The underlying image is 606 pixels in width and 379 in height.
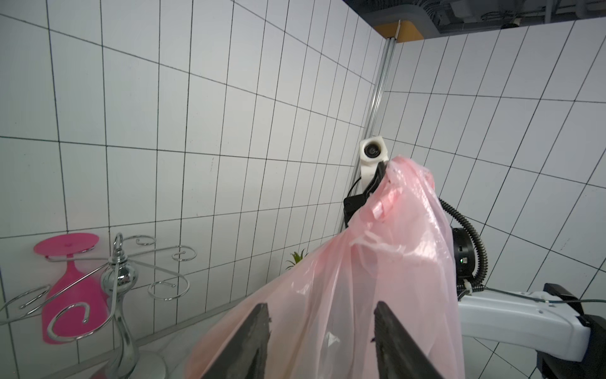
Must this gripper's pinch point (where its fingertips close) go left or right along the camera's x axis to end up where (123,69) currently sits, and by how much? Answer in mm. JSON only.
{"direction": "left", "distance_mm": 347}

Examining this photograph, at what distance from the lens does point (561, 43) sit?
50.3 cm

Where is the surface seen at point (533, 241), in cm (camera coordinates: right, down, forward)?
(57.7, 12.6, 55.3)

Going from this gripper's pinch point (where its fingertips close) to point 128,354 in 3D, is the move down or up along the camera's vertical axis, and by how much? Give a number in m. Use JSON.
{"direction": "down", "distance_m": 0.254}

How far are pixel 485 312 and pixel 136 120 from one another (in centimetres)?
65.1

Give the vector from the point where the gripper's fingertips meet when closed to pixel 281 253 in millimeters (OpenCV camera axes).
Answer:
(-117, 179, 725)

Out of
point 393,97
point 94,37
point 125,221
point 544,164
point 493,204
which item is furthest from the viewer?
point 393,97

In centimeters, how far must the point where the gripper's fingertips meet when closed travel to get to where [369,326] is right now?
6.3

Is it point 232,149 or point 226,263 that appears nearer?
point 232,149

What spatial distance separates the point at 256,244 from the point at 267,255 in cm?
7.3

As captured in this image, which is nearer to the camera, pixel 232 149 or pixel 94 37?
pixel 94 37

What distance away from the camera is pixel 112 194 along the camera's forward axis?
436 millimetres

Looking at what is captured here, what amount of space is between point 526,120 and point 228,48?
76.4 centimetres

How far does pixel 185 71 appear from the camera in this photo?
1.467 feet

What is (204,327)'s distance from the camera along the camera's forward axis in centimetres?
59.2

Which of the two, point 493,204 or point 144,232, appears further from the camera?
point 493,204

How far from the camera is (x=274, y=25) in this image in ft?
1.752

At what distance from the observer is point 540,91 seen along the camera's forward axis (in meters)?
0.531

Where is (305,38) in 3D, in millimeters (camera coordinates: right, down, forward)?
(-18, -401, 599)

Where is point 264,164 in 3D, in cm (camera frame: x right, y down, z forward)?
(-14.6, -7.2, 64.4)

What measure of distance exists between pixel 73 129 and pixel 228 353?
51.9 cm

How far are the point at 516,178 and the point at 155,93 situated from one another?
2.922 ft

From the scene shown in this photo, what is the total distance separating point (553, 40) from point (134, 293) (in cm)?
118.1

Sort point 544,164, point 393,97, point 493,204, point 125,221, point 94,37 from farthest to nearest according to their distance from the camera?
1. point 393,97
2. point 493,204
3. point 544,164
4. point 125,221
5. point 94,37

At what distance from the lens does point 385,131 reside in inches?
32.90

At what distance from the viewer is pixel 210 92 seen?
49.1 cm

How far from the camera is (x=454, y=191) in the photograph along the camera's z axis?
2.223ft
